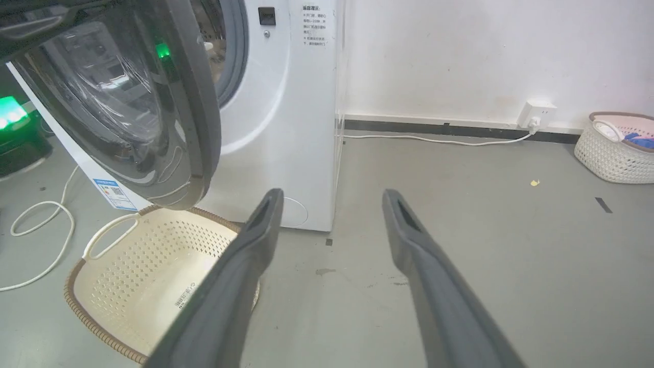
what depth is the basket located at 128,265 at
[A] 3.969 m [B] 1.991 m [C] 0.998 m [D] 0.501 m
D

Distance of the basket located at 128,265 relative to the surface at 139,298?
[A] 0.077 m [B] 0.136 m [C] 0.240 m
A

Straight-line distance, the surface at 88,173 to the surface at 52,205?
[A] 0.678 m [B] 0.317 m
B

